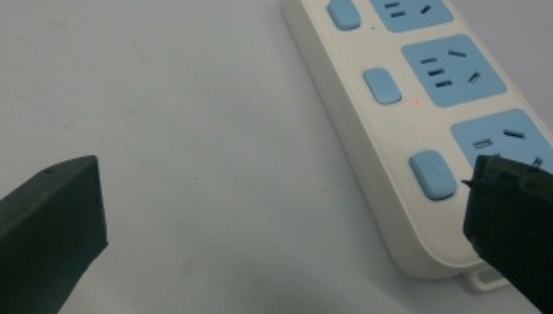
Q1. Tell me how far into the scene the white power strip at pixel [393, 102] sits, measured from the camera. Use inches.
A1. 6.0

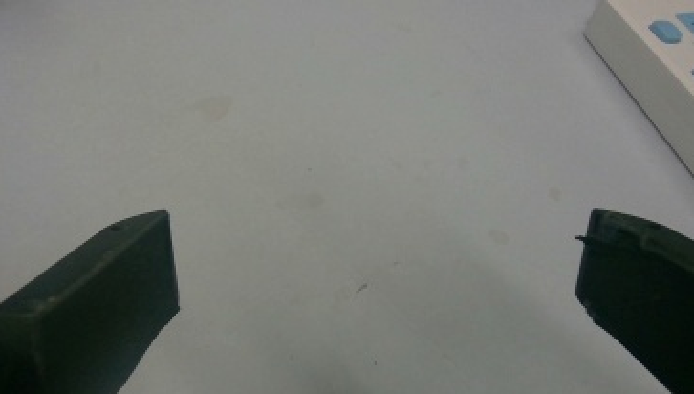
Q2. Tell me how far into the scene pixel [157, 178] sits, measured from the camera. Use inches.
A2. 8.2

